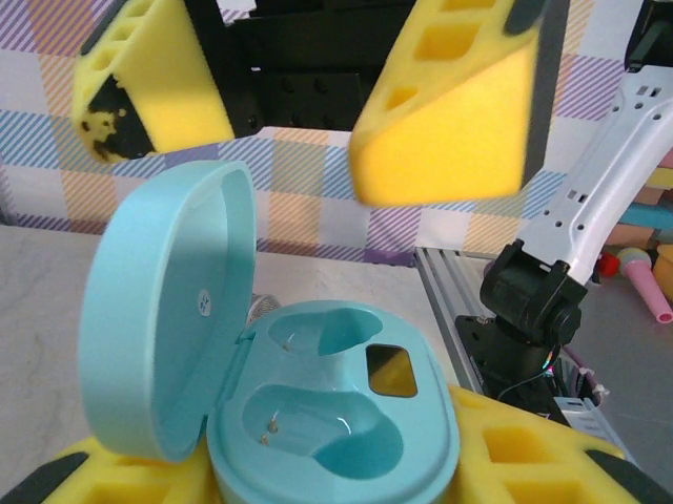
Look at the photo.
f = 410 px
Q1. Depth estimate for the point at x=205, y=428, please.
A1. 0.064 metres

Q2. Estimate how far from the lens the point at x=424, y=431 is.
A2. 0.060 metres

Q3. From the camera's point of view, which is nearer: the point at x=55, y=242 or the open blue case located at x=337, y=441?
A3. The open blue case located at x=337, y=441

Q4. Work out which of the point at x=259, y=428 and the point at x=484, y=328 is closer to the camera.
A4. The point at x=259, y=428

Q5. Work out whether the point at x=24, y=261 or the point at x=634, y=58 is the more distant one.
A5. The point at x=24, y=261

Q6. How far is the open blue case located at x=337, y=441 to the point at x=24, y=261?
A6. 0.648 metres

